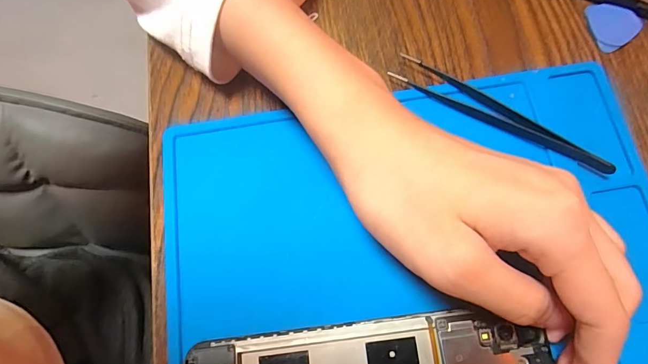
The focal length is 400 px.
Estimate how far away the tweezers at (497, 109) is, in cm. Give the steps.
Opposite edges: (401, 56), (612, 174)
Actual size parallel to the image plane ≈ 12.0 cm
Apparent size = √((612 − 401)² + (174 − 56)²) = 242 px
Depth = focal length × actual size ÷ apparent size = 400 × 12.0 ÷ 242 = 19.8 cm
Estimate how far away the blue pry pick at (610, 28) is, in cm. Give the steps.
Opposite edges: (586, 23), (643, 23)
Actual size parallel to the image plane ≈ 3.1 cm
Apparent size = 643 − 586 = 57 px
Depth = focal length × actual size ÷ apparent size = 400 × 3.1 ÷ 57 = 21.8 cm
